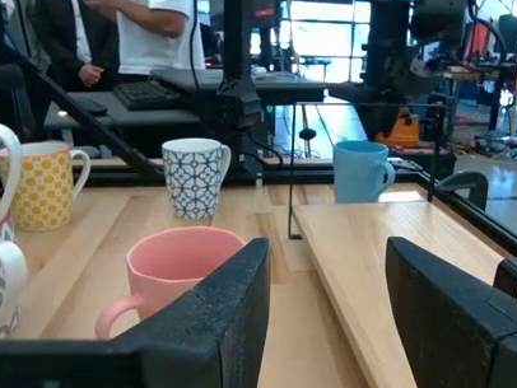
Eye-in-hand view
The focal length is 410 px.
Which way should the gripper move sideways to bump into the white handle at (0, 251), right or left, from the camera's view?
Left.
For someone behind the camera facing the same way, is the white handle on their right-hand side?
No.
